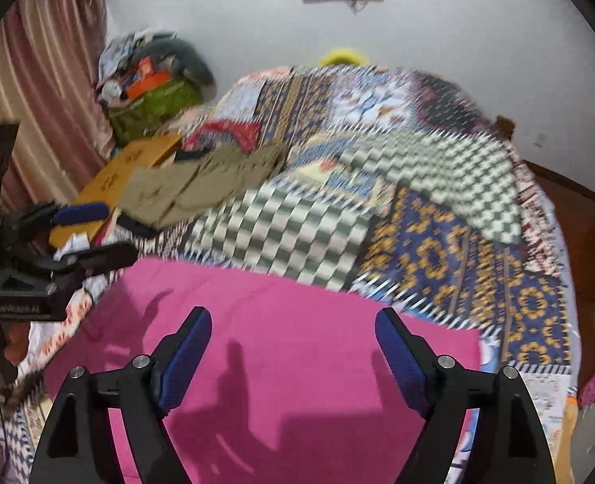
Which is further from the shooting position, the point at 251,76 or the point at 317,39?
the point at 317,39

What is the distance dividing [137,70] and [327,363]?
6.145ft

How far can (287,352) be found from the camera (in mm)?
149

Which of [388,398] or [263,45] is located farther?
[263,45]

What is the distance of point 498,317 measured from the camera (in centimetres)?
18.2

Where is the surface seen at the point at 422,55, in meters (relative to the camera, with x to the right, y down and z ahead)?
(0.642, -0.955, 0.874)

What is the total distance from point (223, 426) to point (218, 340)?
61 mm

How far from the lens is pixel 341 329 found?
0.518 ft

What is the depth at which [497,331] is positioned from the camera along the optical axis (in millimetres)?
174

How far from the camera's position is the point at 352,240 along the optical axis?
224mm

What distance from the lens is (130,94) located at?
1.042 meters

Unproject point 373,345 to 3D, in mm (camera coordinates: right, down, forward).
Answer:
(51, 69, 150)

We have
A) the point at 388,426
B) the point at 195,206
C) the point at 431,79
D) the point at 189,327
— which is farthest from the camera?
the point at 431,79

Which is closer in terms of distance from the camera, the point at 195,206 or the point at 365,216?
the point at 365,216

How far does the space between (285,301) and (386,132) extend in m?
0.362

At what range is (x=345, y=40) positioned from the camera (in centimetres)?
95.7

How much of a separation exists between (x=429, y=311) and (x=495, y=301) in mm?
86

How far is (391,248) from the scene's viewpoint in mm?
220

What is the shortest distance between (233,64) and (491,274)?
164.9cm

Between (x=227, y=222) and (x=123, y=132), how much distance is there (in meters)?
1.752

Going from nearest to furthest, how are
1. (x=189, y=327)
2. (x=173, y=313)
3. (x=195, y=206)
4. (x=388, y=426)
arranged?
(x=189, y=327) < (x=388, y=426) < (x=173, y=313) < (x=195, y=206)

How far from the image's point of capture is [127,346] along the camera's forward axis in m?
0.143

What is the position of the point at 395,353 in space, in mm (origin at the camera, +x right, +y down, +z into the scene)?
(39, 44, 85)
